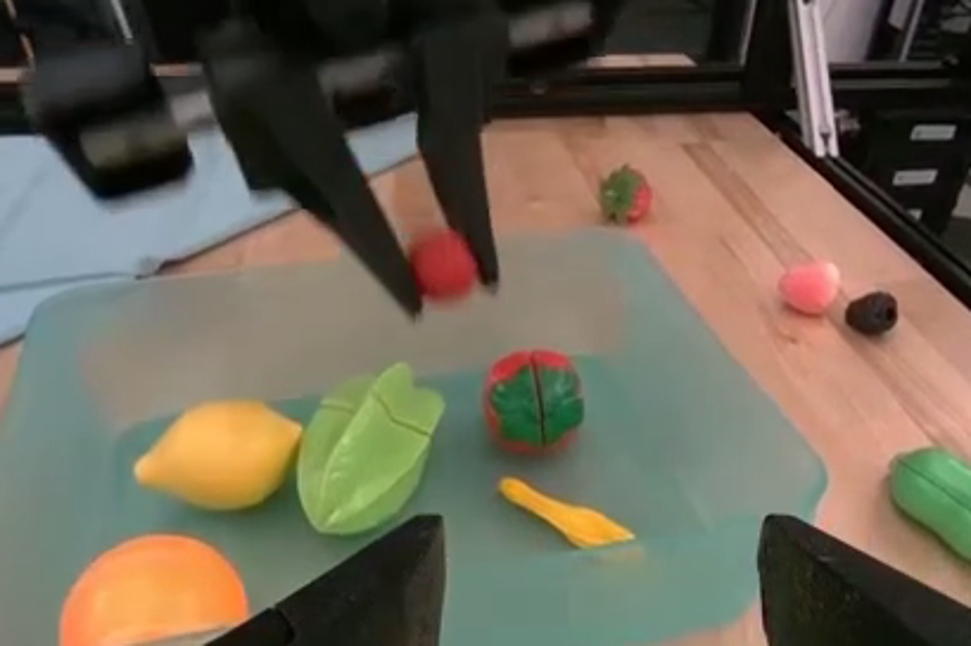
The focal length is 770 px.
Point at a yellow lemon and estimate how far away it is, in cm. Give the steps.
Position in the image: (214, 464)
Edge pixels: (166, 430), (284, 475)
Size in the image = sqrt((284 - 166)^2 + (475 - 430)^2) = 126 px
True size: about 4.6 cm
Depth = focal length * true size / size in the image = 770 * 4.6 / 126 = 28.1 cm
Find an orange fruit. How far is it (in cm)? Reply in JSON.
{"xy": [157, 590], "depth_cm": 21.7}
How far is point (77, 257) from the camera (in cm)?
44.8
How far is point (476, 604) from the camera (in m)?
0.216
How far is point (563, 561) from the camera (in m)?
0.212
